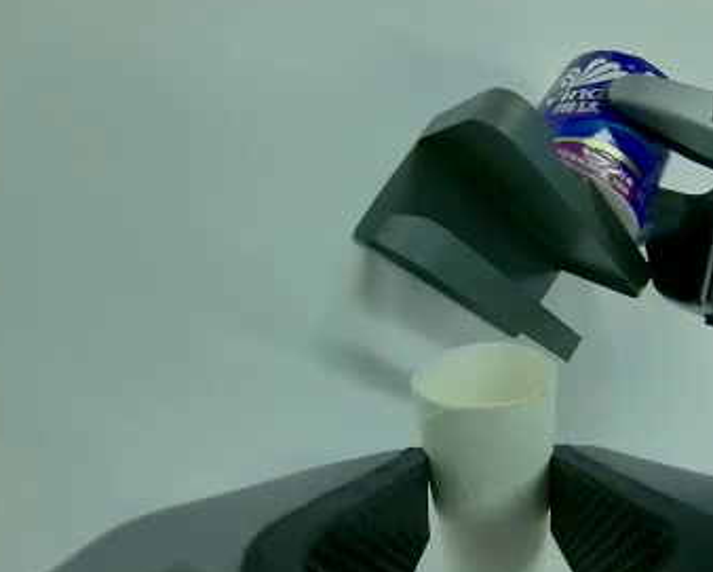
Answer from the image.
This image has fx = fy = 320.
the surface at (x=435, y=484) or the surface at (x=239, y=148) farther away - the surface at (x=239, y=148)
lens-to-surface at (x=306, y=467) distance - 26.3 cm
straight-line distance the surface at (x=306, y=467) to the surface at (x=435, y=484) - 20.9 cm
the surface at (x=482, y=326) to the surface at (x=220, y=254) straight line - 20.0 cm
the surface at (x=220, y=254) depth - 21.0 cm
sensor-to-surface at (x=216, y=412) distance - 23.8 cm
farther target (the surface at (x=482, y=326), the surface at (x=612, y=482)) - the surface at (x=482, y=326)
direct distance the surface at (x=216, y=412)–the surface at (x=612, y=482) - 25.3 cm
